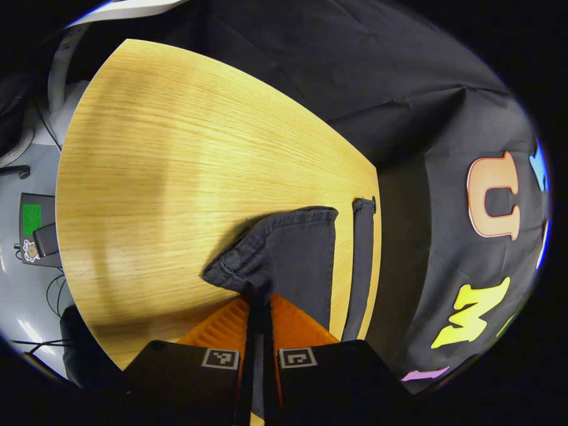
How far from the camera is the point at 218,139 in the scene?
125 millimetres

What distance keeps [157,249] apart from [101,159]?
0.203 feet

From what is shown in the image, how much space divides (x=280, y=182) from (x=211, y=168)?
2.93 inches

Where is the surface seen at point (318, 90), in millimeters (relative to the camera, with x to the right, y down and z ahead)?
(126, -451, 533)

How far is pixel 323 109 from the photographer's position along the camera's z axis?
1.970ft

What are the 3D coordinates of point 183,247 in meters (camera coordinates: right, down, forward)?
(-0.056, 0.022, 0.101)

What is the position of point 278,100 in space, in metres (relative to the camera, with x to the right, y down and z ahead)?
(-0.002, -0.144, 0.192)

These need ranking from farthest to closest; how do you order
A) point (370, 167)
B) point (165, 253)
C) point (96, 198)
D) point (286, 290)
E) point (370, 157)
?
1. point (370, 157)
2. point (370, 167)
3. point (286, 290)
4. point (165, 253)
5. point (96, 198)

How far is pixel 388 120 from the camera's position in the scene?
0.566 m

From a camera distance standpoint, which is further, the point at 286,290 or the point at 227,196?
the point at 286,290

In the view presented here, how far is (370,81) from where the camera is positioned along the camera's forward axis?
44.9 cm

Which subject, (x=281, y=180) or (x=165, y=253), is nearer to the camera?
(x=165, y=253)

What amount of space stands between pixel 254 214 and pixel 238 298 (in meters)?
0.071

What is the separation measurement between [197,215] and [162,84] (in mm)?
105

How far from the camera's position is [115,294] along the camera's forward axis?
6.4 cm

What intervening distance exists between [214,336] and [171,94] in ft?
0.540

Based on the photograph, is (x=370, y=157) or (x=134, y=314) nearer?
(x=134, y=314)

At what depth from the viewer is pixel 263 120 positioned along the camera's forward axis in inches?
6.57

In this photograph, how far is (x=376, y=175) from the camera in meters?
0.646

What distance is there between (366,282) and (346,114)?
23.39 inches

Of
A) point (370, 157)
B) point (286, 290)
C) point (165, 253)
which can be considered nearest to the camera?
point (165, 253)

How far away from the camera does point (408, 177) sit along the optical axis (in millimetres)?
558

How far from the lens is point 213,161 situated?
0.400 feet
